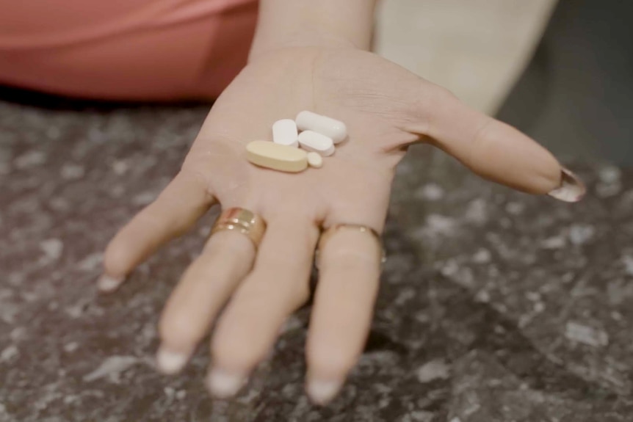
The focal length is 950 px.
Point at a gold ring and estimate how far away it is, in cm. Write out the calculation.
Position in the image: (352, 228)
Edge pixels: (321, 235), (381, 239)
Apparent size = sqrt((381 - 321)**2 + (239 - 235)**2) = 60 px
Physical size ~ 1.7 cm
Distance from the camera = focal length * physical size / apparent size = 950 * 1.7 / 60 = 26.9 cm
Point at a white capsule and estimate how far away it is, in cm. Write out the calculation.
Position in the image: (322, 125)
Edge pixels: (297, 117), (346, 134)
Apparent size = sqrt((346 - 297)**2 + (134 - 117)**2) = 52 px
Physical size ~ 1.7 cm
Distance from the camera = focal length * physical size / apparent size = 950 * 1.7 / 52 = 31.1 cm
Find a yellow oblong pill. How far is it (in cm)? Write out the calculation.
Position in the image: (277, 156)
Edge pixels: (246, 150), (307, 163)
Apparent size = sqrt((307 - 246)**2 + (163 - 150)**2) = 62 px
Physical size ~ 1.9 cm
Distance from the camera = focal length * physical size / apparent size = 950 * 1.9 / 62 = 29.1 cm
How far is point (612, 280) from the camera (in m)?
0.372
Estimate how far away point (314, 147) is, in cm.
29.3
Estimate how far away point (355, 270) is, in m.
0.261
